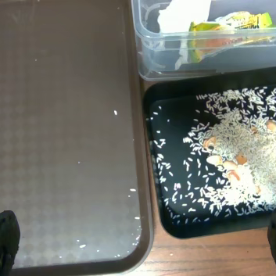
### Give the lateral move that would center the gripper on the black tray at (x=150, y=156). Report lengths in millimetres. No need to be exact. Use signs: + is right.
14

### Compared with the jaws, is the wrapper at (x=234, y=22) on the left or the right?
right

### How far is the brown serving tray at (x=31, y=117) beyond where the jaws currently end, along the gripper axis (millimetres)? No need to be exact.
257

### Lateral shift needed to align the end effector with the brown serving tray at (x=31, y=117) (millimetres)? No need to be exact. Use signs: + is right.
-149

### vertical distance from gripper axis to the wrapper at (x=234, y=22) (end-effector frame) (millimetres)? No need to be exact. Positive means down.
-74

